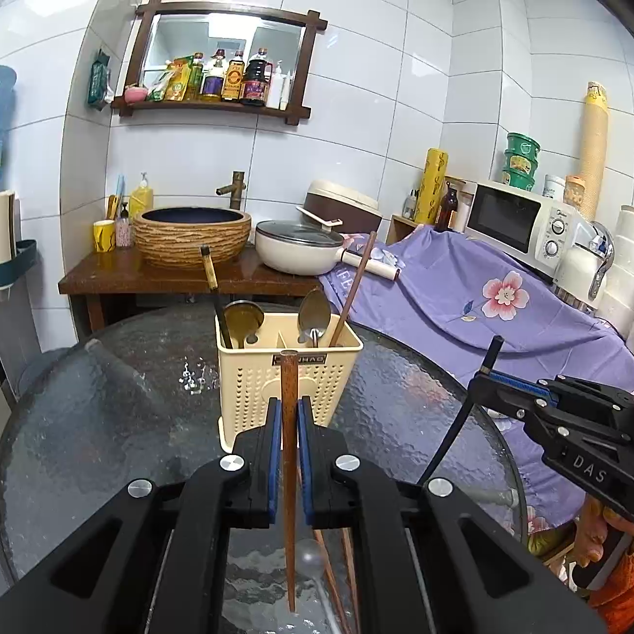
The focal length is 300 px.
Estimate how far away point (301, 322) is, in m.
0.33
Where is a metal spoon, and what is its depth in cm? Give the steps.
Position in the image: (314, 313)
Endpoints: (298, 312), (329, 321)
Apparent size = sqrt((329 - 298)^2 + (321 - 312)^2) = 32 px
Actual size ≈ 3.8 cm
Depth = focal length * actual size / apparent size = 300 * 3.8 / 32 = 35.6 cm
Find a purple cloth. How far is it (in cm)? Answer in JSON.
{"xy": [436, 309], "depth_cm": 84.5}
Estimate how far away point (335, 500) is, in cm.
6.7
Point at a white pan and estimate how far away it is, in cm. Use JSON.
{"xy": [298, 249], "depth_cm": 82.8}
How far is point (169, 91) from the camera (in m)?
0.76
